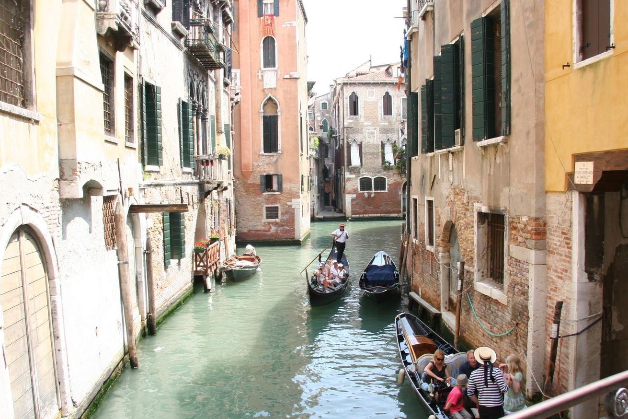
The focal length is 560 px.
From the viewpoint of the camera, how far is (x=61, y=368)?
5.62 meters

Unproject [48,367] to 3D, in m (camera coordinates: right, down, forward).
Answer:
(-2.53, 1.51, 5.43)

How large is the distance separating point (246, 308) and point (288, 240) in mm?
11339

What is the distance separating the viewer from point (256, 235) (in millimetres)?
23469

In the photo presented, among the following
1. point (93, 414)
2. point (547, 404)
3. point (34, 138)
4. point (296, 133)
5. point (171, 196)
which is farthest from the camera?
point (296, 133)

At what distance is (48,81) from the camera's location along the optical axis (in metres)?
5.44

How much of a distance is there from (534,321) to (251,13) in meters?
20.6

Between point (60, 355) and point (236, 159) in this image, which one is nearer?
point (60, 355)

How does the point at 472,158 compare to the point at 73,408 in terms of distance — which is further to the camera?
the point at 472,158

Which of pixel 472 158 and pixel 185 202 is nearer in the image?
pixel 472 158

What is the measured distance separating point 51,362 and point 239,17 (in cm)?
2015

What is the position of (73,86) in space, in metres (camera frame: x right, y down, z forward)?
(-2.43, -1.24, 5.68)

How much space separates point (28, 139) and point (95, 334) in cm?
274

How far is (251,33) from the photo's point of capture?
2331 centimetres

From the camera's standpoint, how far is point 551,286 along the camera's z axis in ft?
17.3

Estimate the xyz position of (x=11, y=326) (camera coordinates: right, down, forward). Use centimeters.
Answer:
(-249, 96, 467)

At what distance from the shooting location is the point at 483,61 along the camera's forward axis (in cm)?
647

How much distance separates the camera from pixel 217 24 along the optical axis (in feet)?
54.5

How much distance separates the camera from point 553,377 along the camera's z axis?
5.18m

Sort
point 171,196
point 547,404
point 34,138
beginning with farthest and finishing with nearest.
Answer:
point 171,196 > point 34,138 > point 547,404

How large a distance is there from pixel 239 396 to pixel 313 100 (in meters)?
44.5

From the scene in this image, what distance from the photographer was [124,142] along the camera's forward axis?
810cm

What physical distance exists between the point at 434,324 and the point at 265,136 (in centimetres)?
1533
